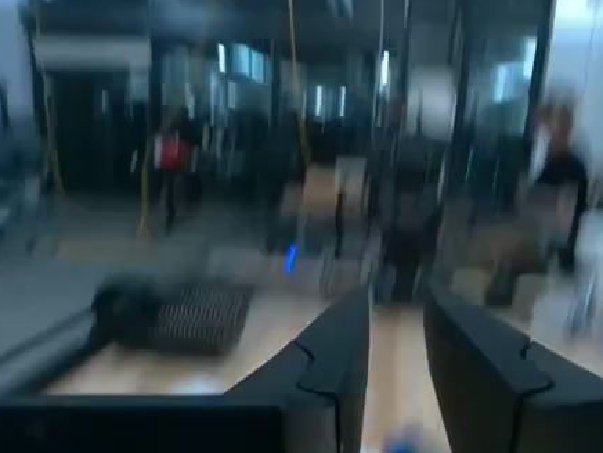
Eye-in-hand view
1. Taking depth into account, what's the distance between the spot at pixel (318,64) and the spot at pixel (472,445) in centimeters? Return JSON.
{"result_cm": 359.6}
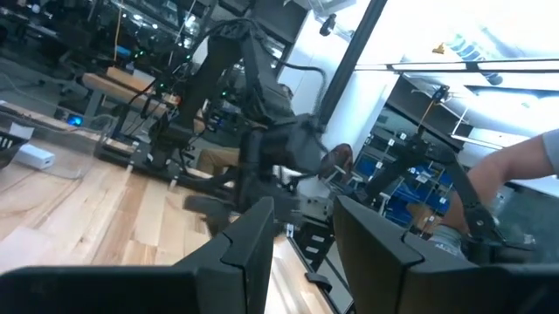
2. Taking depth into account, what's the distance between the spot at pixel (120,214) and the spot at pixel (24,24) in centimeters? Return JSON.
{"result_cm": 425.1}
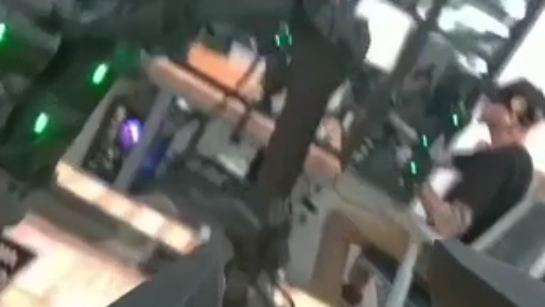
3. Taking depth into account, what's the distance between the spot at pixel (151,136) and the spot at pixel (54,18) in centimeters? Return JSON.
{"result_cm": 169.0}
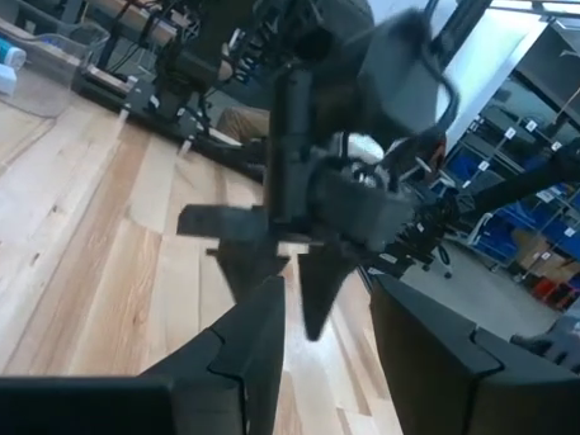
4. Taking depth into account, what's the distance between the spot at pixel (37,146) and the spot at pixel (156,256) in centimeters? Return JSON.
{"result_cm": 19.3}
